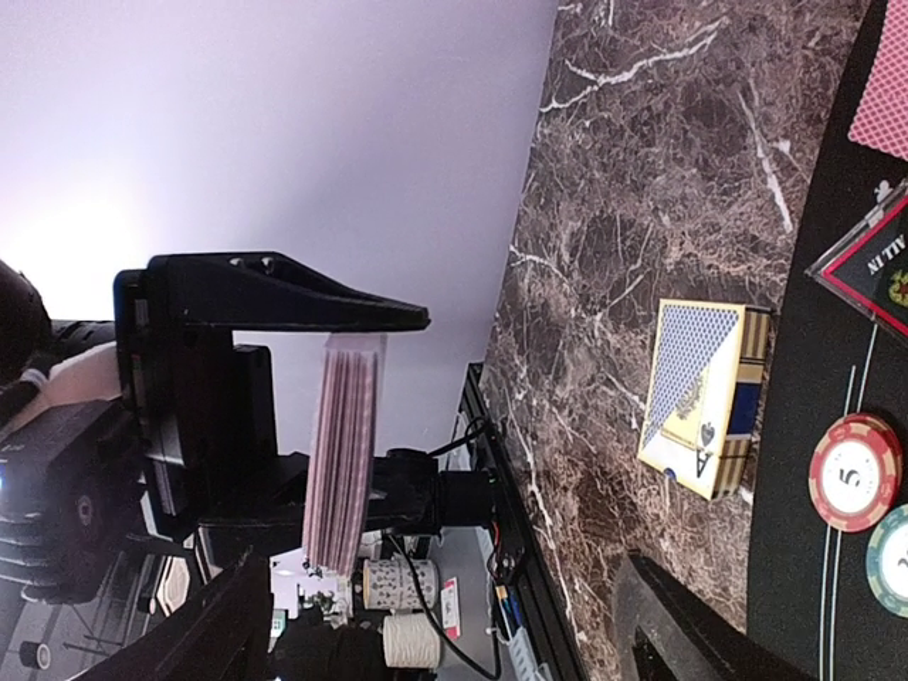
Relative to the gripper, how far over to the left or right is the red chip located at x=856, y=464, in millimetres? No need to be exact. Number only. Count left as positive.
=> -147
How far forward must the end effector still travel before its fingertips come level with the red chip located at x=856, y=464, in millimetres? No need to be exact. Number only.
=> 32
